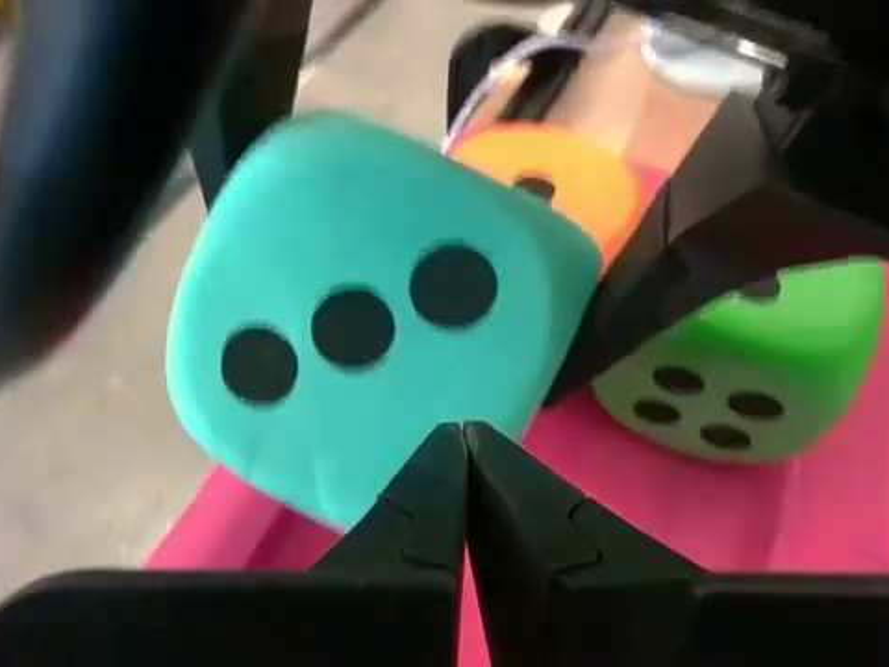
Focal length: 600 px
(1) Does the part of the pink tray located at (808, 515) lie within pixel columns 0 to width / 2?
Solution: no
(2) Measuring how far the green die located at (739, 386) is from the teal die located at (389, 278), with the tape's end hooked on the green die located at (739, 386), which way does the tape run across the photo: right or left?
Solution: left
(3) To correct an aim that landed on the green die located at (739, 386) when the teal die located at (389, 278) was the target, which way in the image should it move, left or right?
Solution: left
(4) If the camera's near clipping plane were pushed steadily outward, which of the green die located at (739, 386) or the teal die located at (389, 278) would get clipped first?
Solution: the teal die
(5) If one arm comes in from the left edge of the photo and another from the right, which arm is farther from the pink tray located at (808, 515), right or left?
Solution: left
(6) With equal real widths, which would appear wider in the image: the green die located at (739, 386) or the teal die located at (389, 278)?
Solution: the teal die
